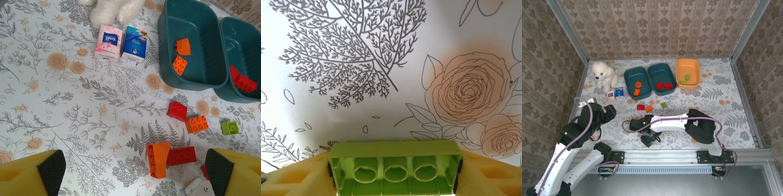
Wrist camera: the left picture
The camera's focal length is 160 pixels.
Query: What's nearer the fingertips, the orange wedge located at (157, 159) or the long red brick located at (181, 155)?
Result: the orange wedge
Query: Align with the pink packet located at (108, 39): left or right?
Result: left
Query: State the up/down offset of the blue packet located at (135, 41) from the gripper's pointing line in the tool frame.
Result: 31 mm up
